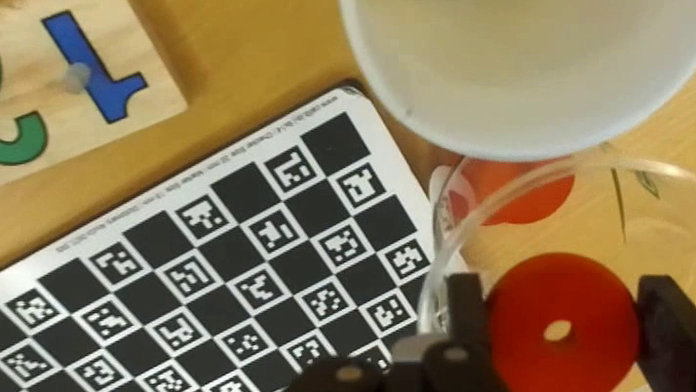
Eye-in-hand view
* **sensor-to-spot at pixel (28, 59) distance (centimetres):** 25.0
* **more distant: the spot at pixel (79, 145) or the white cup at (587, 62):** spot at pixel (79, 145)
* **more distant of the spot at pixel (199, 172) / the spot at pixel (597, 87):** spot at pixel (199, 172)
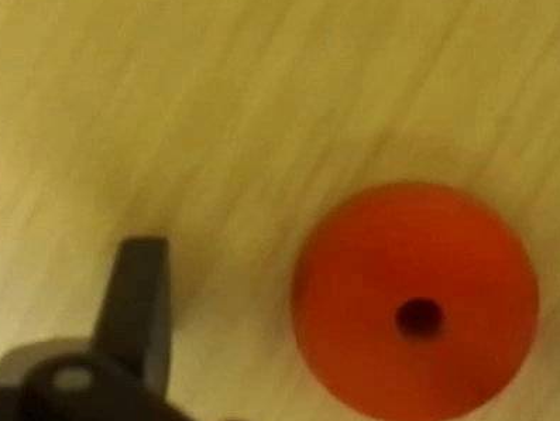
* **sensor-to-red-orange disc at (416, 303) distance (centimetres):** 16.0
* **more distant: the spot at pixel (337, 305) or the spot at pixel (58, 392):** spot at pixel (337, 305)
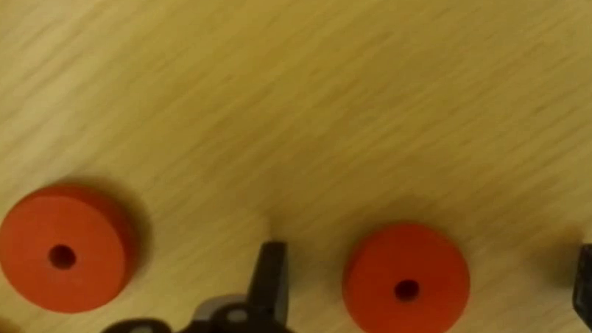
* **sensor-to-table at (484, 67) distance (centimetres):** 14.6
